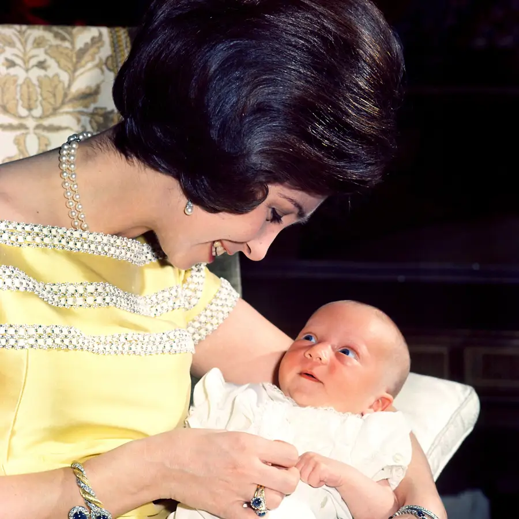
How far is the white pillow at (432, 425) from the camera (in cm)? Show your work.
Edge pixels: (410, 372), (435, 480)
Physical span ≈ 11.5 cm
Span in pixels = √((435 - 410)² + (480 - 372)²) = 111 px
Focal length ≈ 1570 px
Depth = focal length × physical span / span in pixels = 1570 × 11.5 / 111 = 162.7 cm
